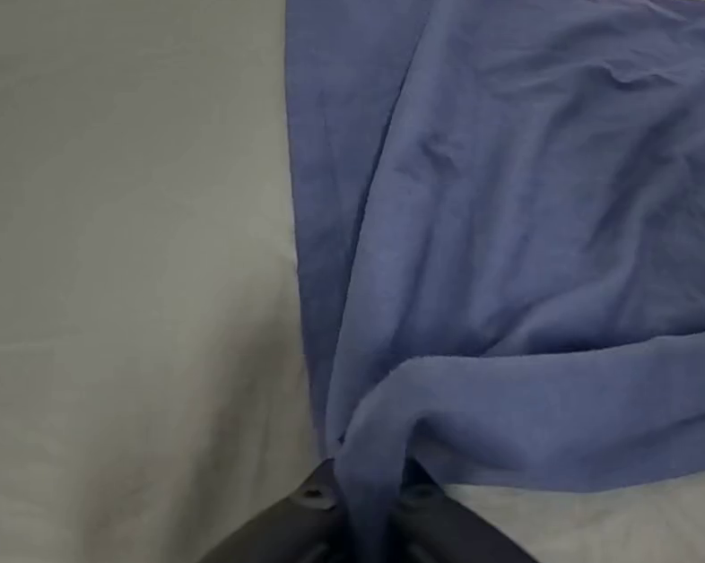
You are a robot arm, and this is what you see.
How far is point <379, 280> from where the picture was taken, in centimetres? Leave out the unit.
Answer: 19.9
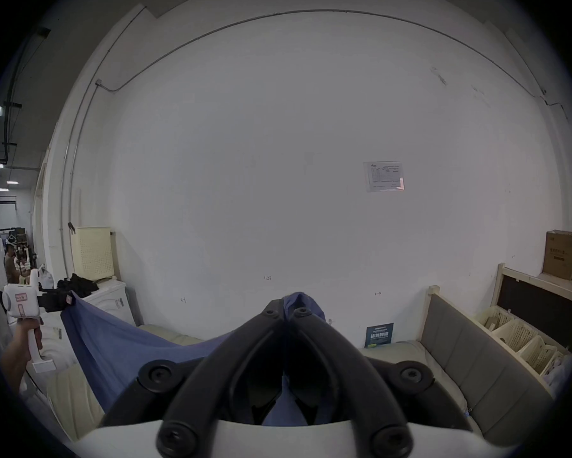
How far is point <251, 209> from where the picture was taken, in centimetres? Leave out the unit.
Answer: 96.4
